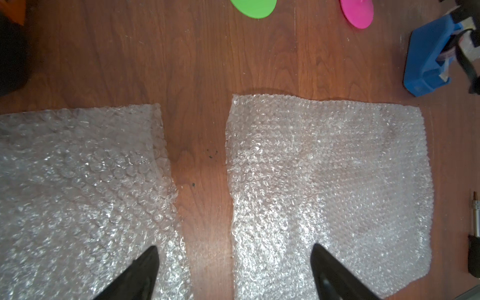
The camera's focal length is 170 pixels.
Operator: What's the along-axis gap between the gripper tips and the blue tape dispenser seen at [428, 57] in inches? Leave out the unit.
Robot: 10.0
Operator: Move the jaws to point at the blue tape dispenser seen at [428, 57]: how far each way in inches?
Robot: right 12.6 / up 3.8
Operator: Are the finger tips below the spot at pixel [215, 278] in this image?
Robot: no
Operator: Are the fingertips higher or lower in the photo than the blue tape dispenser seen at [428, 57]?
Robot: lower
